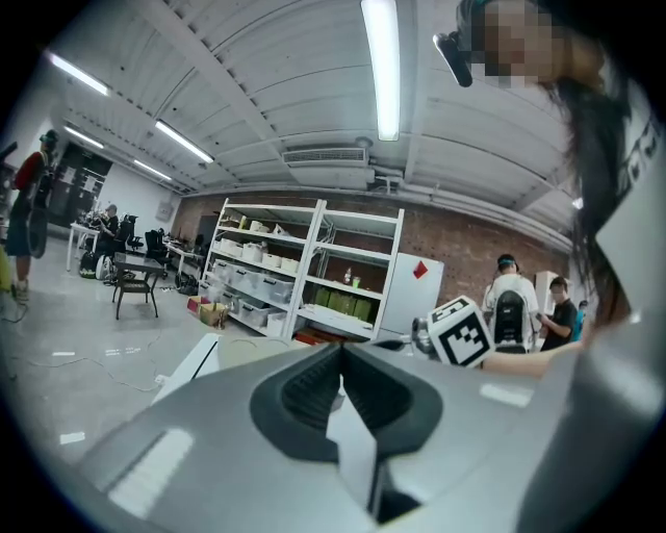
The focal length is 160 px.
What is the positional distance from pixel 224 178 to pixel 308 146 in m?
2.892

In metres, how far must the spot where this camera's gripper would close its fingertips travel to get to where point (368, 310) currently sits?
1.811

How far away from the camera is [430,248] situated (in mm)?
2084

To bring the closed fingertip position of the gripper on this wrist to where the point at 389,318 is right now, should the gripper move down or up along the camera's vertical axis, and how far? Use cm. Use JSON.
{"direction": "down", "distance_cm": 49.0}

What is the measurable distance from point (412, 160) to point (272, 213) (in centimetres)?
219.8

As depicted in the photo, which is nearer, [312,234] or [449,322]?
[449,322]

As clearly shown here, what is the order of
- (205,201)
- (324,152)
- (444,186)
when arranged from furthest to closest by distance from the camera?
1. (205,201)
2. (444,186)
3. (324,152)

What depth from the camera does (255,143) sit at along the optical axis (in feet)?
5.916

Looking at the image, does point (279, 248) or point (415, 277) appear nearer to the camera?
point (415, 277)

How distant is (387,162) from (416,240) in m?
1.236

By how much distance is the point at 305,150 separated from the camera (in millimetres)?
1862

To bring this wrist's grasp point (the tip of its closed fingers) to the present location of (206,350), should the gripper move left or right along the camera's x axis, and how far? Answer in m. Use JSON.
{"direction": "left", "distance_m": 0.397}

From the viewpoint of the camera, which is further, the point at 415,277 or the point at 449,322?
the point at 415,277

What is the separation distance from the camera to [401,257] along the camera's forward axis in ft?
5.250

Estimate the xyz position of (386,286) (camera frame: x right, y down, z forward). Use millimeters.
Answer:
(521, 211, 1558)

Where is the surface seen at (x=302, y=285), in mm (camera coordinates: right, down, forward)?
(-390, 229, 1806)

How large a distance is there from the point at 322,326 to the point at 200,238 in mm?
3573

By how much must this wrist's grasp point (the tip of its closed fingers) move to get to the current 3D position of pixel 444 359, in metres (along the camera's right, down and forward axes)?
(0.111, 0.049, 0.026)

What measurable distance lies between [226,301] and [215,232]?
1299 millimetres

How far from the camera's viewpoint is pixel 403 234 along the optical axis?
7.249ft

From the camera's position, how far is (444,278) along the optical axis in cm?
197.9

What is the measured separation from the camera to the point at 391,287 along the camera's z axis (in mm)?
1587

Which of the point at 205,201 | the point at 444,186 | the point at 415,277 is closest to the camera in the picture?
the point at 415,277

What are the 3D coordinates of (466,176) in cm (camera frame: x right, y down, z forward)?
(186.0, -127.8, 166.6)

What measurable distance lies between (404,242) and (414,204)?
0.651 m

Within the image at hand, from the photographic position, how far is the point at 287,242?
2.167m

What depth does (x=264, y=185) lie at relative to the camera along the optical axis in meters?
2.968
